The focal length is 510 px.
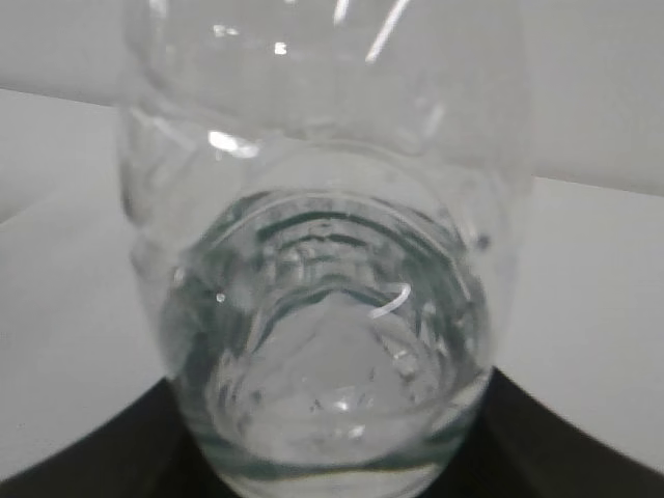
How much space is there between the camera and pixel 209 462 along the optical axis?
0.290ft

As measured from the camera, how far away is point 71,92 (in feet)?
1.852

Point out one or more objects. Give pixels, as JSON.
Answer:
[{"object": "bottle", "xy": [323, 260]}, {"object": "water", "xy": [323, 394]}]

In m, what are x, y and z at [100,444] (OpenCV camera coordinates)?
(-0.032, 0.030, 0.071)

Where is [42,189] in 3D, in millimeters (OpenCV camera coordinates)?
(-234, -33, 412)

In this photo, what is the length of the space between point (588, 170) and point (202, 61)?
1.094ft

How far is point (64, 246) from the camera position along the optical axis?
34.9cm

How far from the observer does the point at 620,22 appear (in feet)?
1.223

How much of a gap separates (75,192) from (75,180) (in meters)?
0.021

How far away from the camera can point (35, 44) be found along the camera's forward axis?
0.537 m

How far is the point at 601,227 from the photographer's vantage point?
1.235 feet

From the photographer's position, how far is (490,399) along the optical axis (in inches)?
3.33

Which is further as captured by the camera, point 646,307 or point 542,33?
point 542,33

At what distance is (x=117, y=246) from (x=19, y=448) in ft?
0.499

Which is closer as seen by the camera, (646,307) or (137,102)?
(646,307)

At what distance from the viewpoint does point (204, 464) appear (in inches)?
3.39

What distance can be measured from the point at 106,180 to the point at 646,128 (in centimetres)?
44.2

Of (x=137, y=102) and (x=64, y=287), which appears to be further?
(x=137, y=102)
